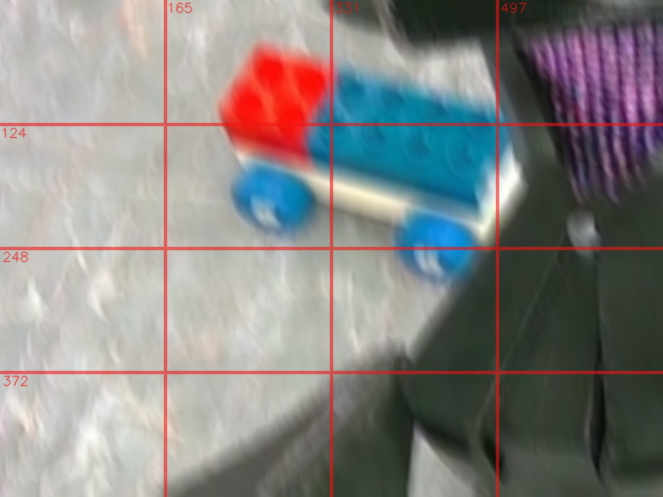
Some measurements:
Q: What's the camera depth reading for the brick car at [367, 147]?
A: approx. 36.8 cm
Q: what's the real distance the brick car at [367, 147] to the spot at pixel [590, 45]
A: approx. 24.2 cm
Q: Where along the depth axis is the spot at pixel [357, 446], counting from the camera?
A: approx. 11.7 cm
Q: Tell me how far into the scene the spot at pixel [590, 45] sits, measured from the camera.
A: approx. 12.7 cm
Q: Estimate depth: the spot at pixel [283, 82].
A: approx. 38.9 cm
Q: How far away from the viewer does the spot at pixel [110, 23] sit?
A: approx. 48.4 cm
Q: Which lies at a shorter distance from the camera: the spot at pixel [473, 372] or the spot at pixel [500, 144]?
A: the spot at pixel [473, 372]
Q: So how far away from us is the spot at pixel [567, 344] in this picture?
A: approx. 13.1 cm
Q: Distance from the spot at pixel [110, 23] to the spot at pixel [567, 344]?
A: approx. 38.7 cm
